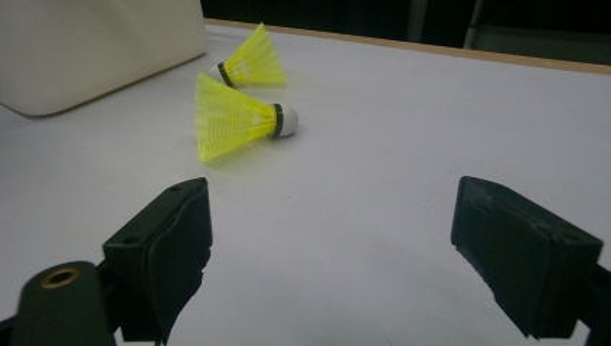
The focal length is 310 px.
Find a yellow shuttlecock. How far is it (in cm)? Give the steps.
Pixel: (237, 118)
Edges: (196, 117), (297, 117)
Apparent size = 297 − 196 = 101 px
Actual size ≈ 7.7 cm
Distance from the camera = focal length × actual size ÷ apparent size = 310 × 7.7 ÷ 101 = 23.6 cm
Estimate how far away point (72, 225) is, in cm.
19.4
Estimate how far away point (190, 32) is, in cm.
40.5
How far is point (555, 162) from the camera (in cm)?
22.5
